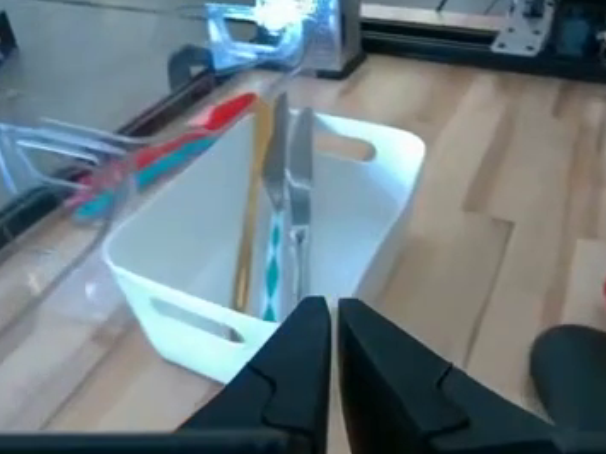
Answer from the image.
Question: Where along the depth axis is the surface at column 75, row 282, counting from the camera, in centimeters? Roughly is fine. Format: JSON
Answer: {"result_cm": 40}

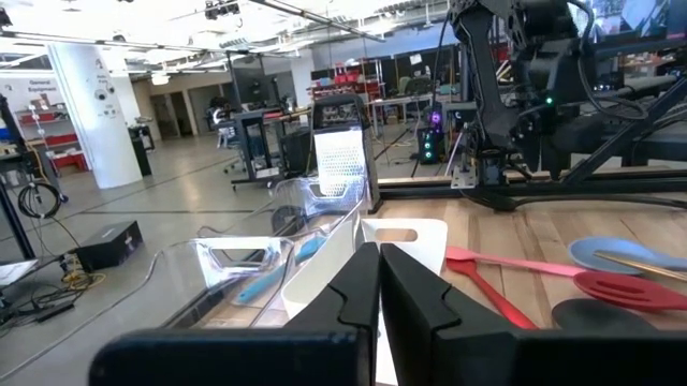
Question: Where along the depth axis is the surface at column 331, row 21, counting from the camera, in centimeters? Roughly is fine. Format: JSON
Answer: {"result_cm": 442}

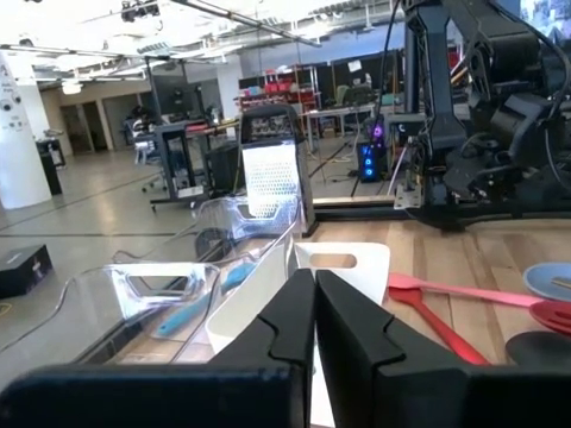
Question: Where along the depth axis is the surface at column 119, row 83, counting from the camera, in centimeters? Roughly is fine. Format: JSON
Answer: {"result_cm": 471}

